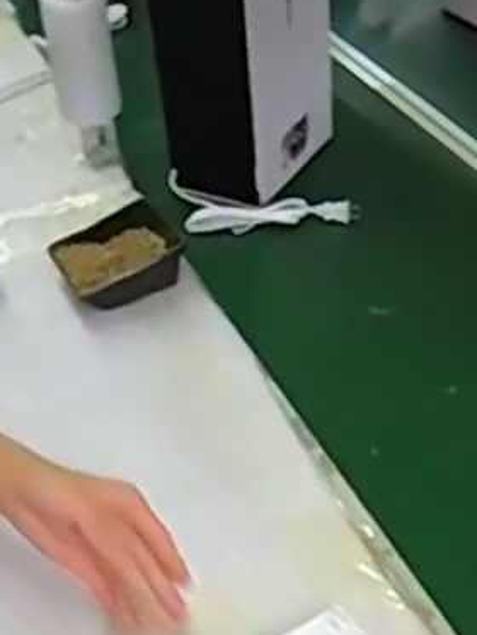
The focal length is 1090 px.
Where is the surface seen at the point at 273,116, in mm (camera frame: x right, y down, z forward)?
(46, -259, 1437)

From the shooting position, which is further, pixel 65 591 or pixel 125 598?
pixel 65 591

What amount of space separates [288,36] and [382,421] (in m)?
0.553

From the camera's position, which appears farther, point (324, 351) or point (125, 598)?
point (324, 351)

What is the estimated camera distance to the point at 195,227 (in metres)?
1.432

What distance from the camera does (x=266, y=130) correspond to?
1434 millimetres

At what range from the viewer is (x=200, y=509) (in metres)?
1.087

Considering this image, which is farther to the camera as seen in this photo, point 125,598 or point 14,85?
point 14,85

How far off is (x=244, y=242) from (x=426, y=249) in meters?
0.241

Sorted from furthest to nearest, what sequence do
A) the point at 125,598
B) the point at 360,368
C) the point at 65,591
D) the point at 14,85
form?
the point at 14,85 → the point at 360,368 → the point at 65,591 → the point at 125,598

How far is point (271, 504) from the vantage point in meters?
1.042

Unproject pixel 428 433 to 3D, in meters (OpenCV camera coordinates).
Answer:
(0.192, 0.117, 1.098)

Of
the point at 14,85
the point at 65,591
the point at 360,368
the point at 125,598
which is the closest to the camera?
the point at 125,598

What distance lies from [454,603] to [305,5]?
30.92 inches

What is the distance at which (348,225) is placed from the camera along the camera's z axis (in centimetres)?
140.9

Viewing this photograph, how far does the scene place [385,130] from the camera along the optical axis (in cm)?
149.4

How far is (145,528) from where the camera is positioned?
34.66 inches

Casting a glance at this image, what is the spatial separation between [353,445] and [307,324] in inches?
9.38

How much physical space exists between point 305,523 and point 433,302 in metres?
0.377

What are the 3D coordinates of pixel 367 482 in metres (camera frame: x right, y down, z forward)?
(0.126, 0.162, 1.064)

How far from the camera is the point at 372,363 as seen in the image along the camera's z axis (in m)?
1.213

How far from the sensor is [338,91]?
5.063 feet

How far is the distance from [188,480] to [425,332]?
12.71 inches
